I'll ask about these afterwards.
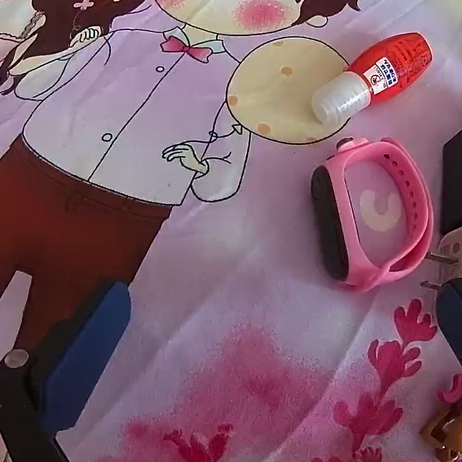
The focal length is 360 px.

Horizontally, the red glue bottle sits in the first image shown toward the right.
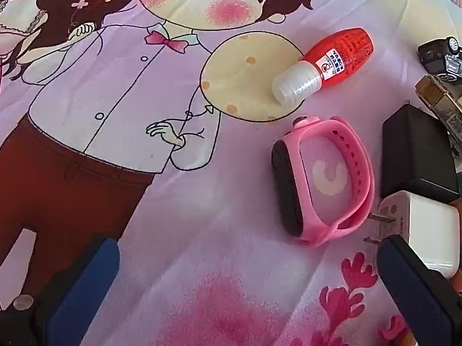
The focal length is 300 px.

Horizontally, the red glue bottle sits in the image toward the right.
